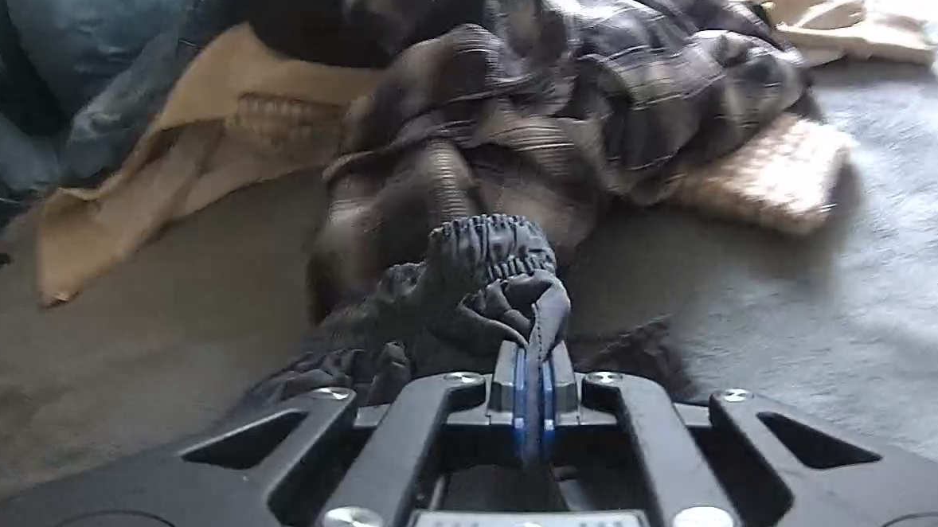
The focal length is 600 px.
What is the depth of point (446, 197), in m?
0.251
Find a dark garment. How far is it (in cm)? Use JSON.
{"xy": [576, 76], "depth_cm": 29.3}
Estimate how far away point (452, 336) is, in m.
0.162
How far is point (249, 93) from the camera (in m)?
0.416
